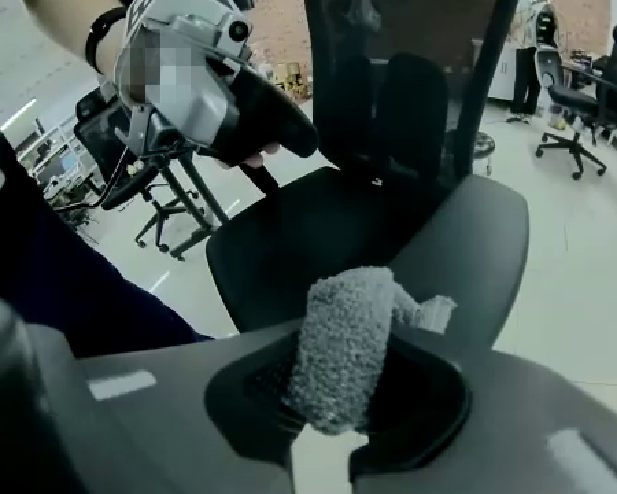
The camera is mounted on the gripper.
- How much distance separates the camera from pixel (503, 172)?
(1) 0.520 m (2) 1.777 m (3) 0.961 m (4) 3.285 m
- (3) 0.961 m
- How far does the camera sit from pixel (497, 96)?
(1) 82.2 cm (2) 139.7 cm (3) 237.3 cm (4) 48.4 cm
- (2) 139.7 cm
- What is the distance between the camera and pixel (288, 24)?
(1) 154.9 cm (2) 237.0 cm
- (2) 237.0 cm
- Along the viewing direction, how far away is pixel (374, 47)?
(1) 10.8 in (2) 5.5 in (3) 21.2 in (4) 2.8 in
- (1) 10.8 in
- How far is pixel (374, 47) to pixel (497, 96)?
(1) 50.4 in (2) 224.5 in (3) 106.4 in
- (3) 106.4 in
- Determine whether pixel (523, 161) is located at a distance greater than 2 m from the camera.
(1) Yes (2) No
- (2) No
